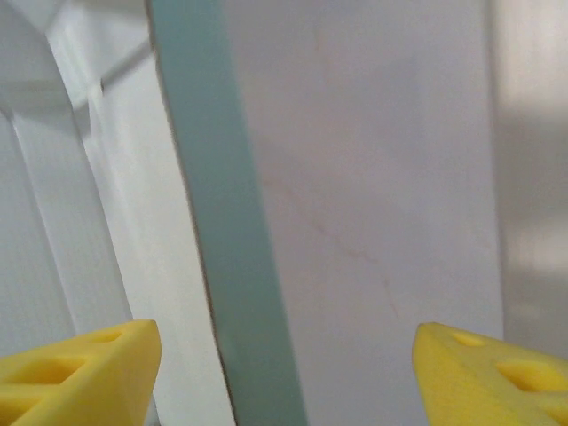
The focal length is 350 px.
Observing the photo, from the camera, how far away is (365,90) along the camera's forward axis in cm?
32.4

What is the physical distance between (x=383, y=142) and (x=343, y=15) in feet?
0.394

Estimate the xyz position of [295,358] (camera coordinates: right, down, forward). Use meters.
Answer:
(0.011, 0.116, 0.277)

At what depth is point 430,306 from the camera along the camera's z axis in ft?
1.244

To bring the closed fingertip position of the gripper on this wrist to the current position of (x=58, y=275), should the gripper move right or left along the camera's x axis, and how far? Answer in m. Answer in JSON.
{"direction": "left", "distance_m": 0.123}

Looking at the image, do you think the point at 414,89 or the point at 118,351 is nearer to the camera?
the point at 118,351

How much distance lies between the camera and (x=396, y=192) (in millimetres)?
347

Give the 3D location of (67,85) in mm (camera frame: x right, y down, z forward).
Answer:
(-119, -70, 191)

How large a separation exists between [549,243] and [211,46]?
0.471 meters

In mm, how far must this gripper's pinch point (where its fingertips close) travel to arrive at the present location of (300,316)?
193

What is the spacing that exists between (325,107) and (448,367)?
0.252 metres

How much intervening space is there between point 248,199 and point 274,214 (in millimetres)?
25

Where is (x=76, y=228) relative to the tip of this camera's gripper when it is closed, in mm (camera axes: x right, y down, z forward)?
(-116, -25, 99)

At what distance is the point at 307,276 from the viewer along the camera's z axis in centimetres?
28.4

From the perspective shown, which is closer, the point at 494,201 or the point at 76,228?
the point at 76,228

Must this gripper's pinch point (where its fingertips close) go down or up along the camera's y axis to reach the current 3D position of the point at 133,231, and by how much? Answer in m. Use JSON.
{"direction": "up", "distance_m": 0.023}

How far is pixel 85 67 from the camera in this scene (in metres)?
0.196

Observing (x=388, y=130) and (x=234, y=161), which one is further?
(x=388, y=130)

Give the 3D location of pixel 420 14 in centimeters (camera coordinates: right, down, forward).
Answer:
(14.9, -21.5, 37.4)

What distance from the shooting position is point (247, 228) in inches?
9.99

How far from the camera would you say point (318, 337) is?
29.0cm

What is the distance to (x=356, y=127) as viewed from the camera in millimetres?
317

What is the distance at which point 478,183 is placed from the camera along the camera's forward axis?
0.438 meters

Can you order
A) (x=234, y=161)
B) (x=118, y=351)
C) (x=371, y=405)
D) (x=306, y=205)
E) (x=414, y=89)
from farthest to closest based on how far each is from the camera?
1. (x=414, y=89)
2. (x=371, y=405)
3. (x=306, y=205)
4. (x=234, y=161)
5. (x=118, y=351)

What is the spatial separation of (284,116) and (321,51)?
0.072 metres

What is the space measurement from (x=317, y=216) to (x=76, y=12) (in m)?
0.209

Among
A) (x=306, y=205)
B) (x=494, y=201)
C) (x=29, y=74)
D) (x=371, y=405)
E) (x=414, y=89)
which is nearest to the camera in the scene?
(x=29, y=74)
